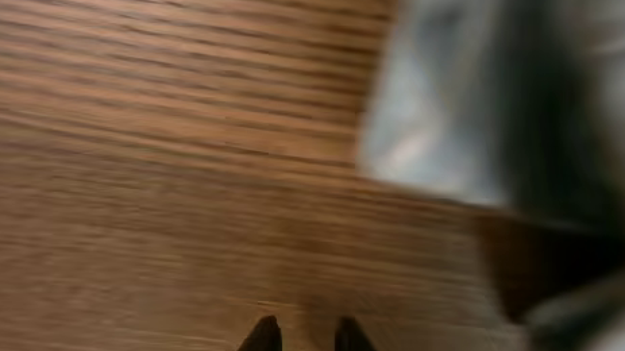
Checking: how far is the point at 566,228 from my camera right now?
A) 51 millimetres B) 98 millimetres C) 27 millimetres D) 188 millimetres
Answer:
B
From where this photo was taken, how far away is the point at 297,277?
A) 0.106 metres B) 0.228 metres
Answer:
A
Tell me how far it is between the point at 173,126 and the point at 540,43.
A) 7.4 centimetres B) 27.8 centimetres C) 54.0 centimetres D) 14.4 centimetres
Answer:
A
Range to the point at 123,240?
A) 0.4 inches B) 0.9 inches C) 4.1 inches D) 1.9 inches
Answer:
C
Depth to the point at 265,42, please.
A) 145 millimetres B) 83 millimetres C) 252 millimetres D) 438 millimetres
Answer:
B
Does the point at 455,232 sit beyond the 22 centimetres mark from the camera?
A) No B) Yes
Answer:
A
